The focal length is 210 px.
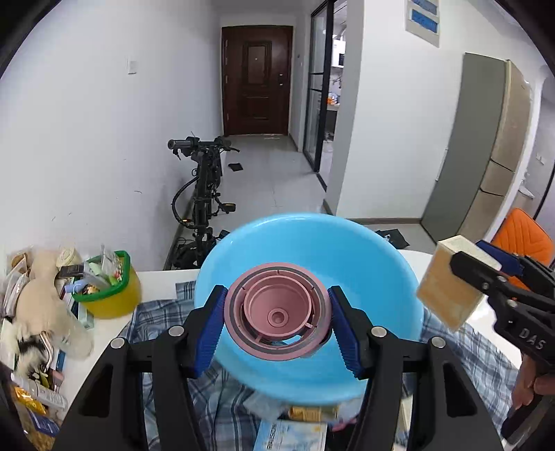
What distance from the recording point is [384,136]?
123.5 centimetres

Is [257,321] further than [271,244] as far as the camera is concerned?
No

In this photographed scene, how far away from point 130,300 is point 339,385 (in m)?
0.356

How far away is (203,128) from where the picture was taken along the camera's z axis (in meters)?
2.156

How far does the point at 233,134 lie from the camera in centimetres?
357.9

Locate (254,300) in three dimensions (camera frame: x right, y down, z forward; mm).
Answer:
(-12, 35, 109)

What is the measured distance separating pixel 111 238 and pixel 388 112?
1.711 meters

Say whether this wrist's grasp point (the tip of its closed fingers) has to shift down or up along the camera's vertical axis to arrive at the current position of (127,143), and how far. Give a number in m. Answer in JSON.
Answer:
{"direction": "up", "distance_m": 0.467}

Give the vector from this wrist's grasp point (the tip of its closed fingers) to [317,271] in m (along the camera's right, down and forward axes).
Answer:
(0.077, 0.037, 0.266)

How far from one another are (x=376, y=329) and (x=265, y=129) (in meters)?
4.034

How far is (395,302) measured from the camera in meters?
0.268

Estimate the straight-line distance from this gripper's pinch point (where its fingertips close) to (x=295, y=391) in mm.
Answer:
111

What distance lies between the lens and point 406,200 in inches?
63.38

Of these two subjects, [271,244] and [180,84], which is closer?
[271,244]

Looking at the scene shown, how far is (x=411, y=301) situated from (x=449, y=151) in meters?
1.775

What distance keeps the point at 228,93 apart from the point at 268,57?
96.3 centimetres

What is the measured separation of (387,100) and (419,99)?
0.936 ft

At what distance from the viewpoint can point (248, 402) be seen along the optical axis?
0.711ft

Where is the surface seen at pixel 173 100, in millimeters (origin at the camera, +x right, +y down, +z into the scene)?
(-773, -994, 1226)

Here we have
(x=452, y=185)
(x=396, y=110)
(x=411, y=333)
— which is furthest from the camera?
(x=452, y=185)

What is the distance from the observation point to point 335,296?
0.099 metres

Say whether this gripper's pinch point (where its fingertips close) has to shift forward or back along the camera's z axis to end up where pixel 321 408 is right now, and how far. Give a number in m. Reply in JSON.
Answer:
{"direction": "forward", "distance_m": 0.041}

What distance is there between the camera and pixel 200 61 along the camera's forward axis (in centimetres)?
164.1

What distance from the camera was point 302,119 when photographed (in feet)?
9.112

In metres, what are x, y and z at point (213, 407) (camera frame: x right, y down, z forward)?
(-0.082, 0.225, 0.199)

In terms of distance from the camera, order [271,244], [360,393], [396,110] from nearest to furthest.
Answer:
[360,393], [271,244], [396,110]

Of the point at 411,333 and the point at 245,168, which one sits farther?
the point at 245,168
